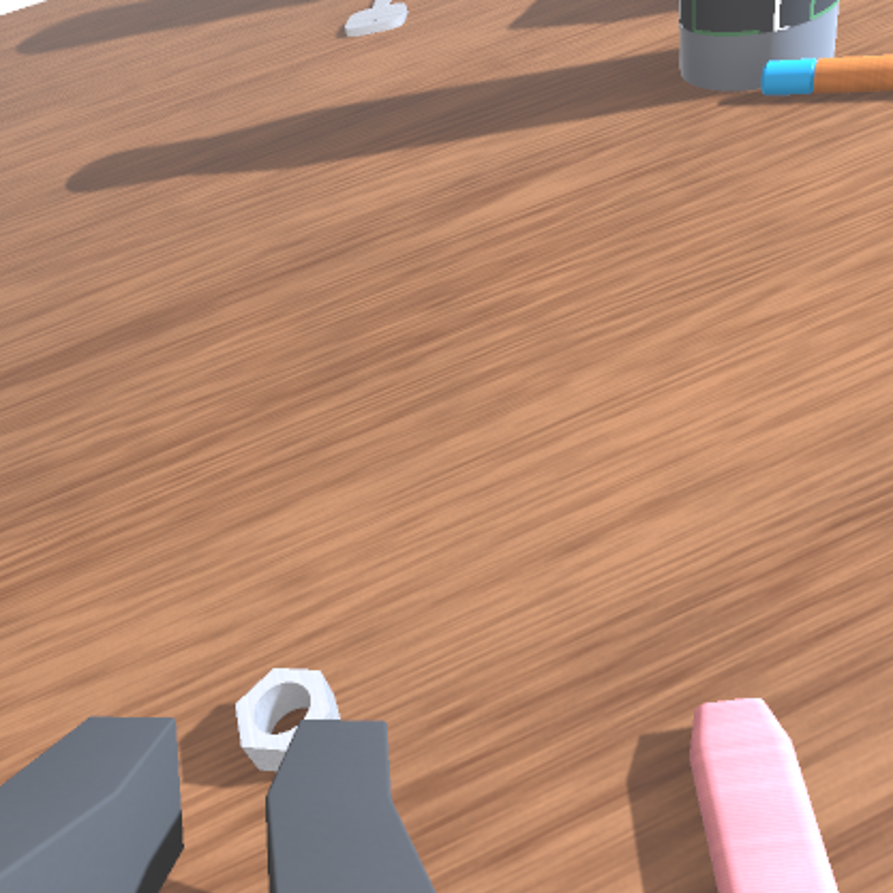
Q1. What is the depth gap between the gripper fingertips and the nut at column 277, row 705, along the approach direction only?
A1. Estimated 2.9 centimeters.

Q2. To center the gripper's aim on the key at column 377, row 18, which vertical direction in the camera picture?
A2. Camera frame says up.

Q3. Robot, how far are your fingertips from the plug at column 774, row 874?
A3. It measures 5.9 centimeters.

